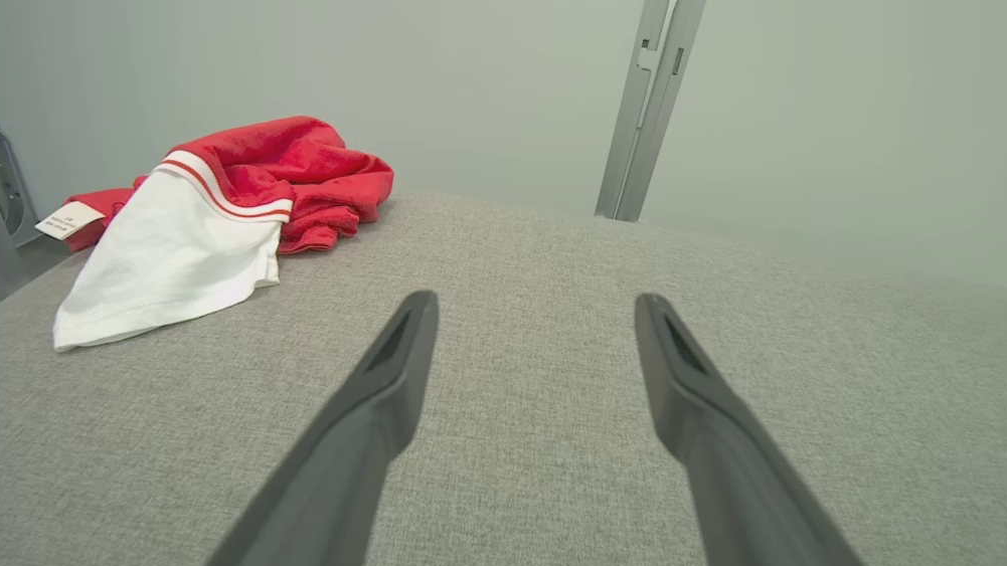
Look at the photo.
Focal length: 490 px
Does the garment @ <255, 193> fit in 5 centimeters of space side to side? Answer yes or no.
no

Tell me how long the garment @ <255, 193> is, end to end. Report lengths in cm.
21.8 centimeters

